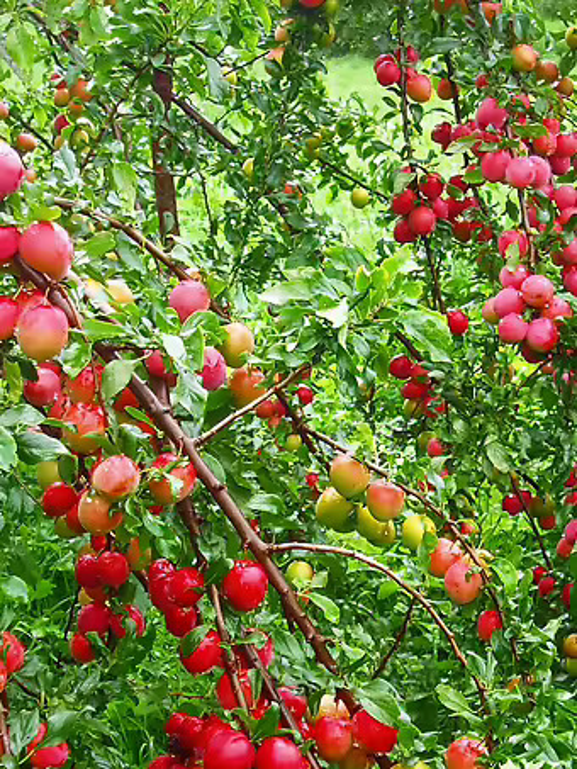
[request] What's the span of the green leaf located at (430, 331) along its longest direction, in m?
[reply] It's about 0.041m long.
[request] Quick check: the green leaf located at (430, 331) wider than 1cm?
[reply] Yep
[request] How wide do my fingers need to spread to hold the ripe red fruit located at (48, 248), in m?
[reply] Best guess: 0.029m.
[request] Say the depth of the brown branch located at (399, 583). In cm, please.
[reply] Roughly 97.9cm from the viewpoint.
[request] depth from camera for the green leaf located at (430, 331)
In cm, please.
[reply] 95.6cm.
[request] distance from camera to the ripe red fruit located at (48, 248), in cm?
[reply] Roughly 88.6cm from the viewpoint.
